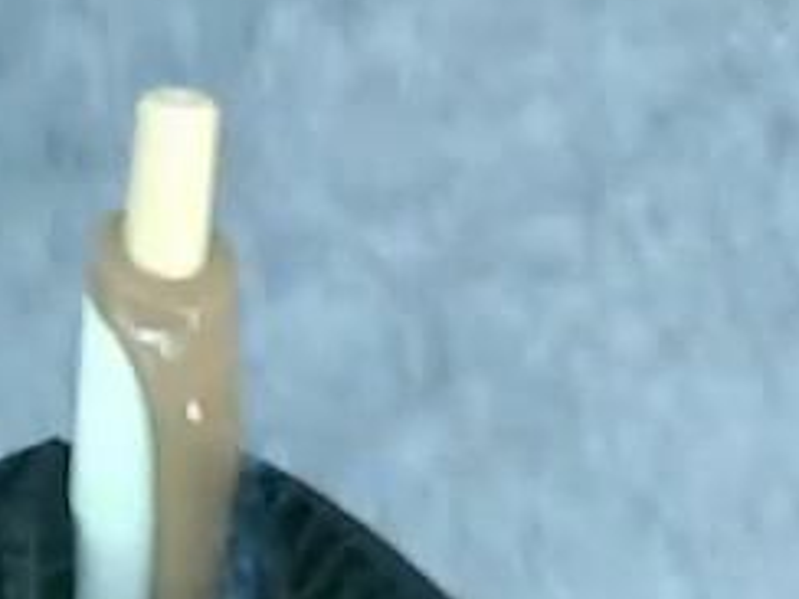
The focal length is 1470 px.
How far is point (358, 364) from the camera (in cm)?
18.4
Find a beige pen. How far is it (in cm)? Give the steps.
Location: (155, 440)
Edge pixels: (75, 539), (222, 549)
Size in pixels = √((222 - 75)² + (549 - 539)²) = 147 px
Physical size ≈ 1.2 cm
Depth = focal length · physical size / size in pixels = 1470 · 1.2 / 147 = 12.0 cm
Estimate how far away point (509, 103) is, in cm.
16.4
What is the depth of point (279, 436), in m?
0.190
